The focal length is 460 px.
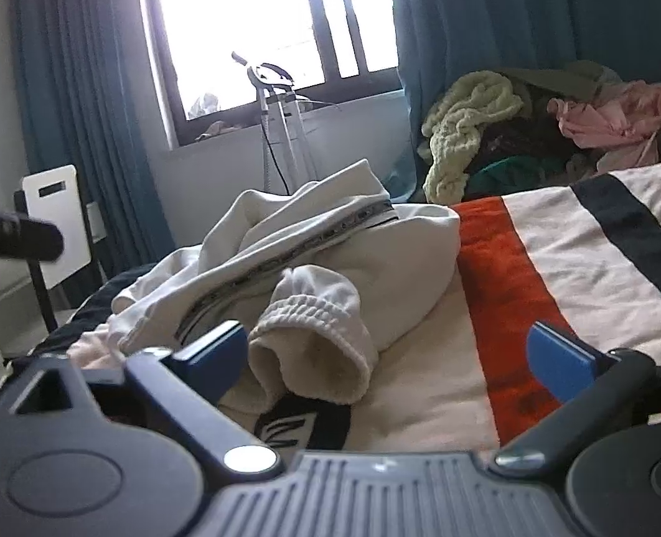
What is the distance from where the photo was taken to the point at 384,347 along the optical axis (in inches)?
17.17

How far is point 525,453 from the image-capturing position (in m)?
0.06

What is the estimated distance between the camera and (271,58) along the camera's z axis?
191.5 cm

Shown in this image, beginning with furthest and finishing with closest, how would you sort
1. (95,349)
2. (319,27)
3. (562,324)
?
(319,27), (95,349), (562,324)

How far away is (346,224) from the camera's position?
0.52 meters

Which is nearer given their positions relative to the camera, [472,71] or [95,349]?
[95,349]

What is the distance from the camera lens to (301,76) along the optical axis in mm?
1928

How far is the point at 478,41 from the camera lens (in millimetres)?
1550

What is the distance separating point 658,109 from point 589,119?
10.12 inches

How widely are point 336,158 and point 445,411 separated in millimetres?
1618

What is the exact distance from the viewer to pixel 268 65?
164.4 centimetres

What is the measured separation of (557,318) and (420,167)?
1.30 meters

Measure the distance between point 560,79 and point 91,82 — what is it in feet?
6.54

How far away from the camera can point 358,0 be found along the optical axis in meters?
1.74

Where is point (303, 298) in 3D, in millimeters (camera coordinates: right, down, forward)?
(-23, 25, 387)

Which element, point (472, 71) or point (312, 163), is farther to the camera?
point (312, 163)

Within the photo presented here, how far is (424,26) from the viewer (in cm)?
154.9

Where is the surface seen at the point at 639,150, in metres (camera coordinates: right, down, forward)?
(0.887, -0.325, 1.092)

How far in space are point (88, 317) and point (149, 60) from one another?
1.61 meters

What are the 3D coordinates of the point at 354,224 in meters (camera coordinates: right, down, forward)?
(0.027, -0.050, 0.526)

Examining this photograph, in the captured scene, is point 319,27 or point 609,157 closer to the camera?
point 609,157

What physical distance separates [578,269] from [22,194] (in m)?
1.46

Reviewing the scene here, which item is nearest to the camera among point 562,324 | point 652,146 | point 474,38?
point 562,324
